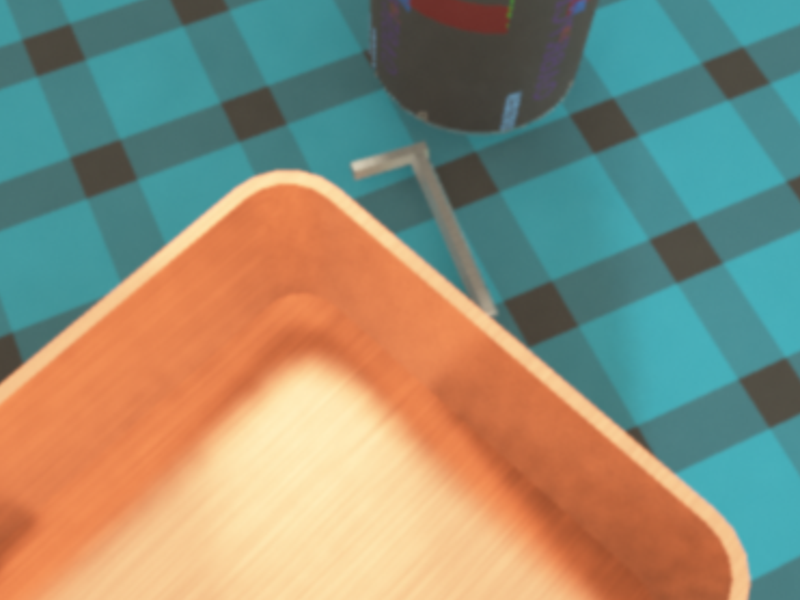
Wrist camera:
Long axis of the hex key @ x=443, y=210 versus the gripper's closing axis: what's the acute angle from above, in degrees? 72
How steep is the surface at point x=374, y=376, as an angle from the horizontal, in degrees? 0
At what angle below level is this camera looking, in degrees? 64
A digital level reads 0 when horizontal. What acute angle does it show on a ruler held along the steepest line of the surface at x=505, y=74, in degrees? 90
